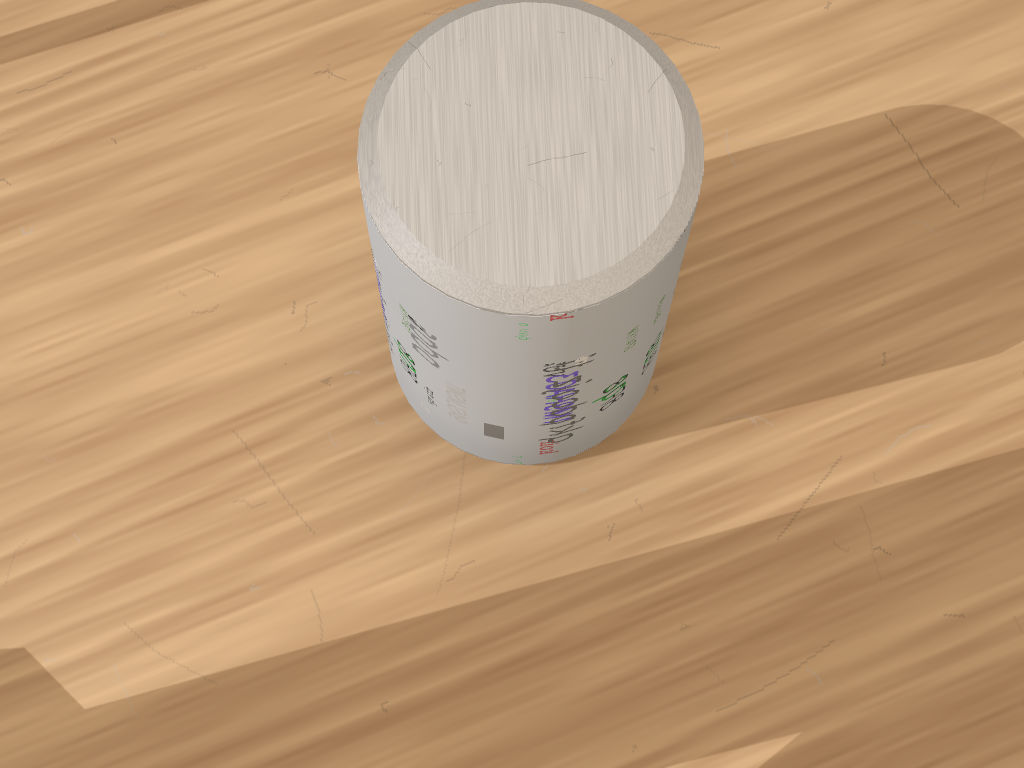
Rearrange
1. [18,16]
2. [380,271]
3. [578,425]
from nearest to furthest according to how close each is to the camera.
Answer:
[380,271] → [578,425] → [18,16]

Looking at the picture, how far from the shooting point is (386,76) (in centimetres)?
37.1

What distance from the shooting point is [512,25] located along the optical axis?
0.37 meters

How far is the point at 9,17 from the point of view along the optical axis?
0.51m

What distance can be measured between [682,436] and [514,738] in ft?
0.28

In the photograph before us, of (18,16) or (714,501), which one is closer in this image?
(714,501)

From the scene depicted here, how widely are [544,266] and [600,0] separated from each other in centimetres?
17.1

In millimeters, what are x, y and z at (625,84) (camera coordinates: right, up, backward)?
(22, 57, -369)

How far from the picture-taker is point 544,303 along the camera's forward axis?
0.36 meters

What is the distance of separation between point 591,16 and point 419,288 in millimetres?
62

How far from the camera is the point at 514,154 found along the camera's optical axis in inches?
14.35

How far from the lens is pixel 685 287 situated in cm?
48.7

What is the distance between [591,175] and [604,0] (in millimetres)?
158

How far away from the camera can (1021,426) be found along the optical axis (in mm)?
477

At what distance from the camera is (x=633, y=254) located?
0.36 metres

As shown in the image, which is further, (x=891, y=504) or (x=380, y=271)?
(x=891, y=504)

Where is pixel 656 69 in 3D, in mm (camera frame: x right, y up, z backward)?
(27, 60, -370)
